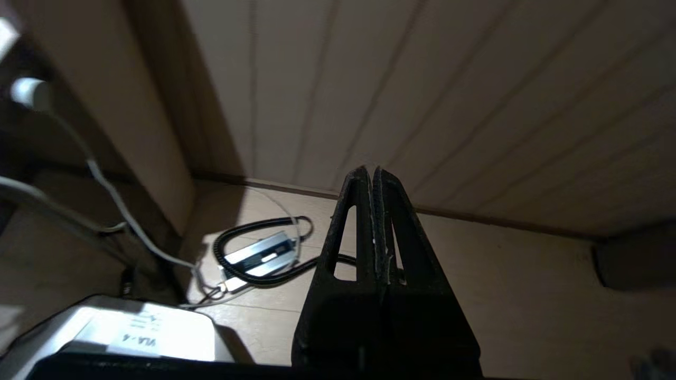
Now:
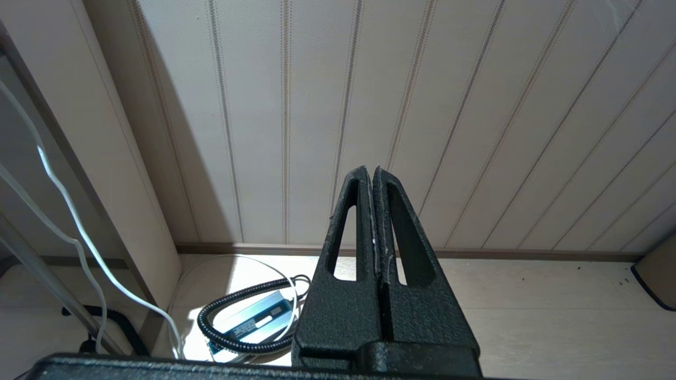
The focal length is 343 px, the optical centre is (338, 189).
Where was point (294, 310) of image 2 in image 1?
[296, 251]
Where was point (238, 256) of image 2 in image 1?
[249, 189]
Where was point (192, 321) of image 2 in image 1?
[207, 245]
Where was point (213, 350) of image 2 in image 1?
[226, 276]
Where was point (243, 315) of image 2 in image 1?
[251, 250]
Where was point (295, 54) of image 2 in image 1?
[335, 59]
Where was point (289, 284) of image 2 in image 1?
[293, 222]
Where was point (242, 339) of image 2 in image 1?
[250, 270]
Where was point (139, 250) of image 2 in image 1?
[166, 199]
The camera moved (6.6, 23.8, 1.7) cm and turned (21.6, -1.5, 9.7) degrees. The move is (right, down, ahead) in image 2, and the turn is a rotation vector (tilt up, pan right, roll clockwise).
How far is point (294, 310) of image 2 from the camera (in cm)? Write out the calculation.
Match in image 1: (296, 251)
Lens distortion: small
Without the rotation = (296, 251) rotated by (-21.6, 1.5, -9.7) degrees = (324, 408)
Parallax in y = 408 - 310 = 98 px
Pixels from centre = 408 - 189 = 219 px
Depth = (focal length · move down - pixels from centre · move ahead) / parallax = (343 · 23.8 - 219 · 1.7) / 98 = (8163.4 - 372.3) / 98 = 7791.1 / 98 = 79.5 cm
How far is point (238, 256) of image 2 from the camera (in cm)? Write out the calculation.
Match in image 1: (249, 189)
Lens distortion: small
Without the rotation = (249, 189) rotated by (-21.6, 1.5, -9.7) degrees = (265, 340)
Parallax in y = 340 - 256 = 84 px
Pixels from centre = 340 - 189 = 151 px
Depth = (focal length · move down - pixels from centre · move ahead) / parallax = (343 · 23.8 - 151 · 1.7) / 84 = (8163.4 - 256.7) / 84 = 7906.7 / 84 = 94.1 cm
